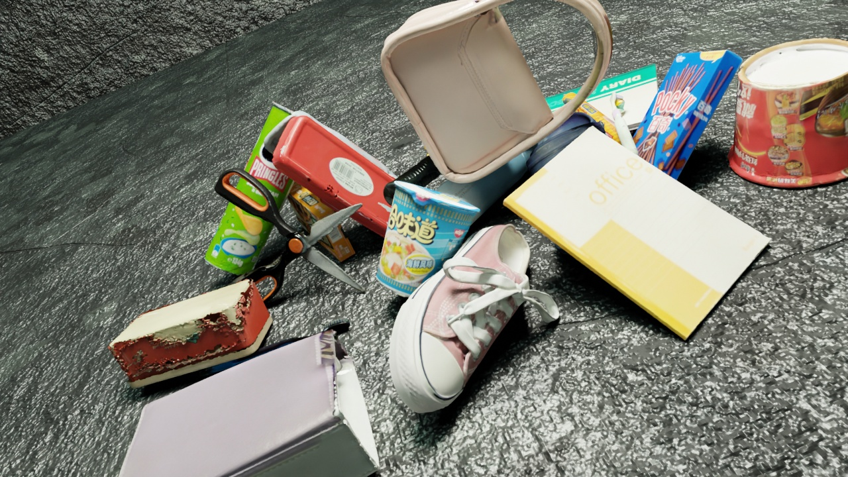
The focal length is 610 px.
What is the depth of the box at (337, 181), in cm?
78.6
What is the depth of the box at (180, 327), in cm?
71.5
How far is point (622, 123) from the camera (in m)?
0.72
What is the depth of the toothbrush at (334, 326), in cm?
69.5
